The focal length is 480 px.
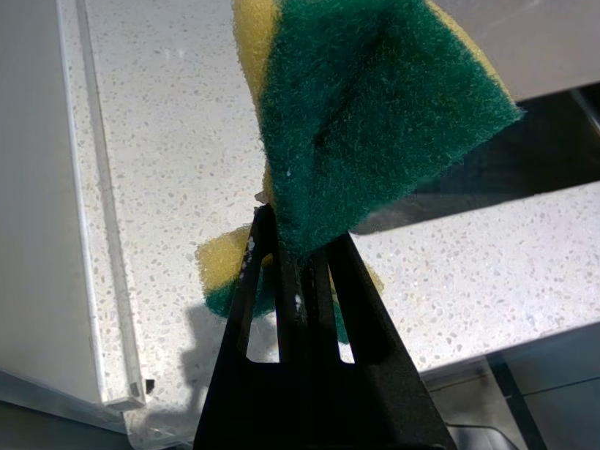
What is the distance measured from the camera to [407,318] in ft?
1.045

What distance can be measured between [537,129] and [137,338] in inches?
14.40

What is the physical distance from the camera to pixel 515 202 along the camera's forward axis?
37.0 cm

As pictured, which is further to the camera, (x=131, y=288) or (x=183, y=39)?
(x=183, y=39)

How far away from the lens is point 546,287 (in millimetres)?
341

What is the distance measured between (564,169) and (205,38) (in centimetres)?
32.2

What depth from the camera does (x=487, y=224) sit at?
35.9cm

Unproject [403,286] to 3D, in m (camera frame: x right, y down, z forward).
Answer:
(0.069, 0.042, 0.329)

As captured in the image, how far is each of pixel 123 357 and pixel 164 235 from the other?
0.089 metres

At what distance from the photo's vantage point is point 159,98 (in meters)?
0.381

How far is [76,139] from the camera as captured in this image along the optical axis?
0.326m

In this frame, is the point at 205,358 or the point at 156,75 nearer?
the point at 205,358

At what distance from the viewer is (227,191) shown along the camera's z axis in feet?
1.156

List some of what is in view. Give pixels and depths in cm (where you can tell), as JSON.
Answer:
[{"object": "speckled bench", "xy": [179, 126], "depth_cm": 37.2}, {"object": "green-and-yellow sponge", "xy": [369, 98]}]

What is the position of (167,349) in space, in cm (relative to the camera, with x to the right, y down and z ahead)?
(-8.4, 7.9, 29.2)

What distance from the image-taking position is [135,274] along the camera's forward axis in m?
0.311

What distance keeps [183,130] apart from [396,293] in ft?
0.667

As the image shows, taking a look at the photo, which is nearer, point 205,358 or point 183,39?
point 205,358
